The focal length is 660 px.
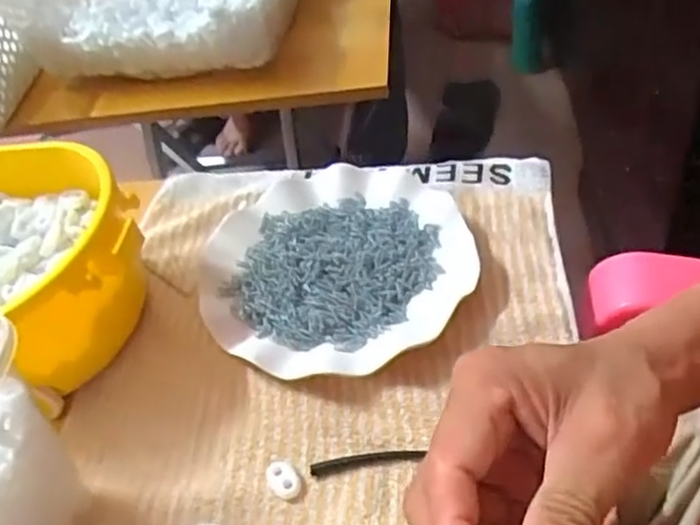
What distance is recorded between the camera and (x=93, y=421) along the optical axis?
16.35 inches

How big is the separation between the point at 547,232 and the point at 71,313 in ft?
1.03

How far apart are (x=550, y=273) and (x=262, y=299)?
19.1 centimetres

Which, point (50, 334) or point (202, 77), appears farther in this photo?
point (202, 77)

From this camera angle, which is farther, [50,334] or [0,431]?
[50,334]

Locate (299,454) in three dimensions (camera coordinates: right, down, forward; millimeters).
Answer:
(-29, 111, 384)

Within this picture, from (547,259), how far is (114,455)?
0.995 ft

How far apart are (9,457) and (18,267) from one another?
0.584 feet

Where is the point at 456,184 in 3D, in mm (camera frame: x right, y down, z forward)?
(82, -60, 511)

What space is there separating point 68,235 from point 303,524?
24.7 centimetres

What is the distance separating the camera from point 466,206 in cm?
49.7

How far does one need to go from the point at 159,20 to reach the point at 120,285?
0.39m

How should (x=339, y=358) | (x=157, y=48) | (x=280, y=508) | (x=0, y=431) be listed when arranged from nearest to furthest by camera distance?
(x=0, y=431), (x=280, y=508), (x=339, y=358), (x=157, y=48)

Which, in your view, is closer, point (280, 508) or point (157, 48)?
point (280, 508)

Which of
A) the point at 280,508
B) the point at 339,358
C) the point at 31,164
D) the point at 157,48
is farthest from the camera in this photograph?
the point at 157,48

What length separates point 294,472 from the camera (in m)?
0.37

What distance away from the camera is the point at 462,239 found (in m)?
0.46

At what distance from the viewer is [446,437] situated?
0.24 metres

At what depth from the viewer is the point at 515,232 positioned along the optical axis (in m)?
0.47

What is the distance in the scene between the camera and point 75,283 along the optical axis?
376mm

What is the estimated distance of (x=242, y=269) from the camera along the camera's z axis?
1.527 feet

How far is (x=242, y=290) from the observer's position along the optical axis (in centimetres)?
45.3

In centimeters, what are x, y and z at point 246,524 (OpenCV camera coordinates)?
(-5.6, 14.2, 35.8)
